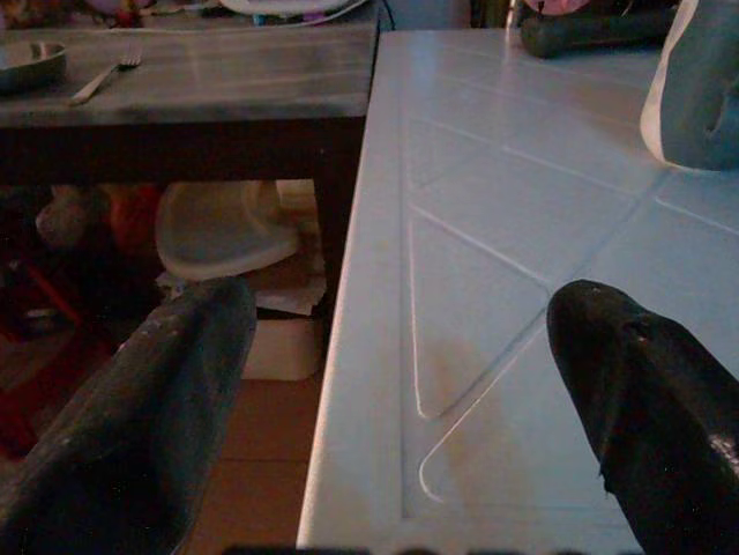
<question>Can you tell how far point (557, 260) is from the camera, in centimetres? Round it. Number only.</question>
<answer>21</answer>
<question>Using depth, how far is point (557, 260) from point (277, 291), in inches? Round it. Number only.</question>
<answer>29</answer>
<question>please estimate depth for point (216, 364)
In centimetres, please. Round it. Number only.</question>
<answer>8</answer>
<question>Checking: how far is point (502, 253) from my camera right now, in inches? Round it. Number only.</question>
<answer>9</answer>
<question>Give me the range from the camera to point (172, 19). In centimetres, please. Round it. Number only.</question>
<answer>78</answer>
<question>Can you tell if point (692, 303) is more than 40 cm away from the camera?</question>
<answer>no</answer>
